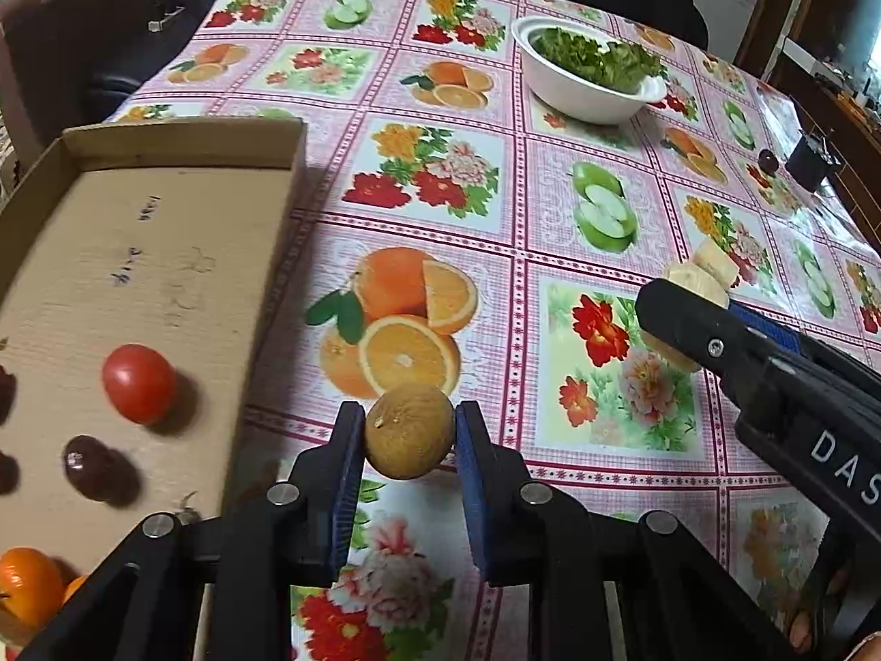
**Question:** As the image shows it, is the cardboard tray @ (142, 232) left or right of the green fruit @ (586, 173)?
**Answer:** Left

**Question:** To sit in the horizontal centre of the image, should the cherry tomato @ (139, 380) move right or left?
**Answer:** Right

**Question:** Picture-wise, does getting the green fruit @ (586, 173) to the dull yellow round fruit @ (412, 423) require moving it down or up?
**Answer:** Down

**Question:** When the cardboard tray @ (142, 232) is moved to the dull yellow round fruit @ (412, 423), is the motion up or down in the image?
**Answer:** Down

